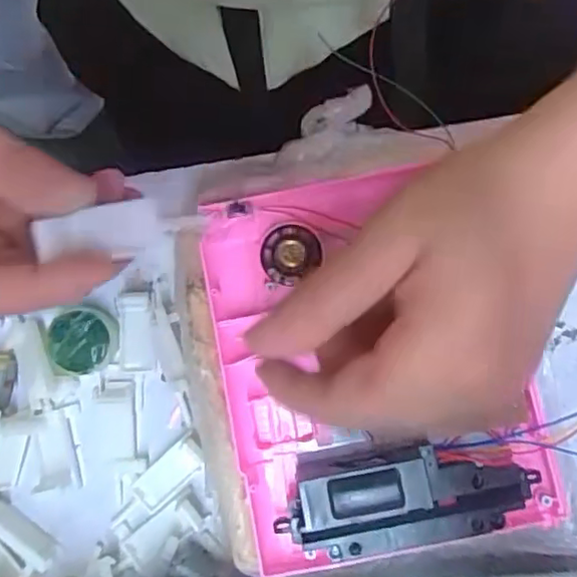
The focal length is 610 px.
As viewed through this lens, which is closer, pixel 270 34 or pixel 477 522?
pixel 477 522

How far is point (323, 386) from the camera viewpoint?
0.666ft

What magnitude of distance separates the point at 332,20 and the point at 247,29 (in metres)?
0.052

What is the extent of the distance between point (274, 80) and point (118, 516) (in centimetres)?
26.0

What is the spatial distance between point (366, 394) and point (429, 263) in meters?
0.044

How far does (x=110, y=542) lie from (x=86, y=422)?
58mm

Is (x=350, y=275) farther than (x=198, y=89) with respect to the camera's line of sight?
No

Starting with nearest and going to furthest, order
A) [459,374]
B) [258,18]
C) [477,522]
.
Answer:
[459,374]
[477,522]
[258,18]

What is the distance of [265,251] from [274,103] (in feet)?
0.460

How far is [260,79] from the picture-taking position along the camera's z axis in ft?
1.239

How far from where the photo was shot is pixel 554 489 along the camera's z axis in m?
0.263

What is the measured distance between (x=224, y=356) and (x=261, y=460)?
50 millimetres

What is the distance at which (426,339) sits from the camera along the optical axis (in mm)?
182

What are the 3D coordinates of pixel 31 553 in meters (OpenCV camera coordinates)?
(-0.120, 0.123, 0.293)

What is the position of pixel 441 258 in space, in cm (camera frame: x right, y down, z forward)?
(4.6, -0.9, 18.3)

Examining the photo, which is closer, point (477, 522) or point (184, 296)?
point (477, 522)

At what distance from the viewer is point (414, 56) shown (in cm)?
37.0

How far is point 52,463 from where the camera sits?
1.018 feet

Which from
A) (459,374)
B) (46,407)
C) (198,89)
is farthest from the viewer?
(198,89)

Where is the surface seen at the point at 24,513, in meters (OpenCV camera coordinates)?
(-0.130, 0.110, 0.309)

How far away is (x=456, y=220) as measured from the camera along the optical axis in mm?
188

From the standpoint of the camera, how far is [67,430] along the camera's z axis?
313 mm

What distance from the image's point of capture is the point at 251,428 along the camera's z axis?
10.99 inches
